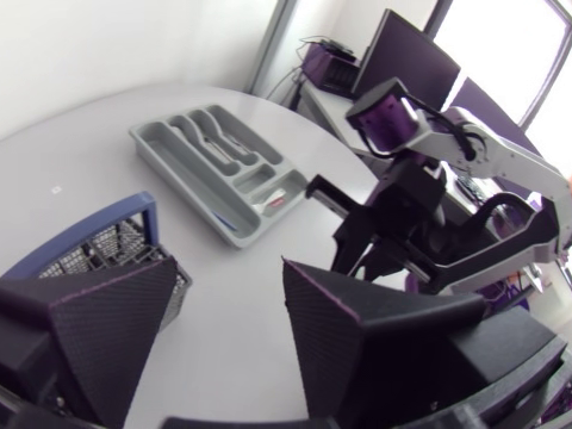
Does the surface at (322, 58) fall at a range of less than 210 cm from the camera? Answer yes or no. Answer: Yes
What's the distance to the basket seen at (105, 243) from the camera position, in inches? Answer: That's 10.4 in.
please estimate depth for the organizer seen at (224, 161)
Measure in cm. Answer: Somewhere near 58.9 cm.
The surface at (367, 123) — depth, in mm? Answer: 243 mm or so.
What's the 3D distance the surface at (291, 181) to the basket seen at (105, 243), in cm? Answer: About 47.2 cm.
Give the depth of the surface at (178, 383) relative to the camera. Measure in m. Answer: Approximately 0.300 m.
